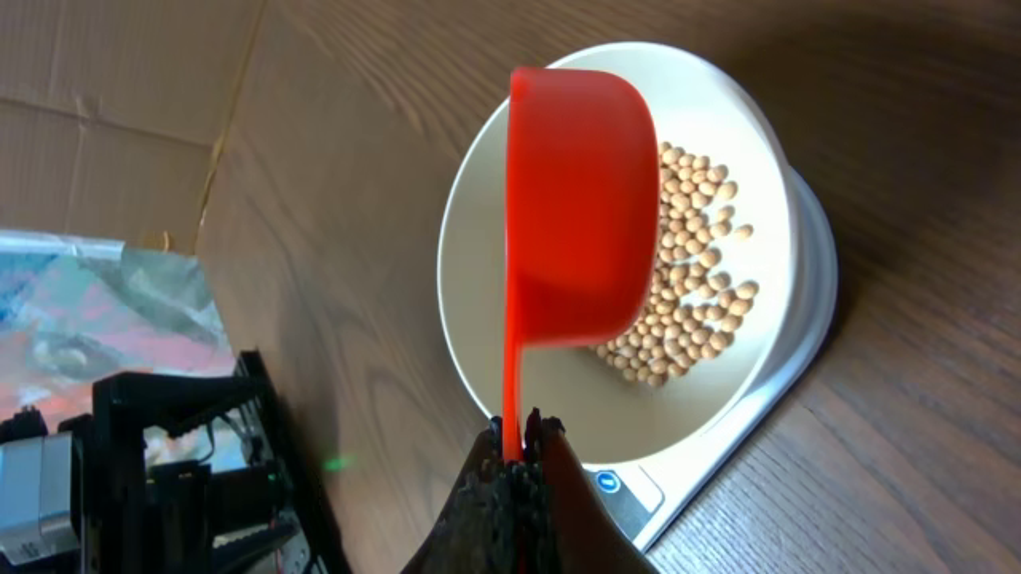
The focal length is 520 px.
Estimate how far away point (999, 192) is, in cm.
19.6
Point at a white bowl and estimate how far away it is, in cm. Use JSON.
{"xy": [626, 420], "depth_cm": 22.4}
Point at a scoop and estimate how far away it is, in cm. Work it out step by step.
Pixel: (583, 161)
Edges: (506, 264), (651, 266)
Span in the image = sqrt((651 - 506)^2 + (266 - 264)^2) = 145 px
Actual span: about 2.7 cm
Distance from the camera = focal length * actual span / span in the image = 520 * 2.7 / 145 = 9.7 cm
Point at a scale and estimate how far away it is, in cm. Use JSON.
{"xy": [646, 488], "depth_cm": 26.6}
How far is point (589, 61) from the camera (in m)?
0.209
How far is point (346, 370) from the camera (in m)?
0.522
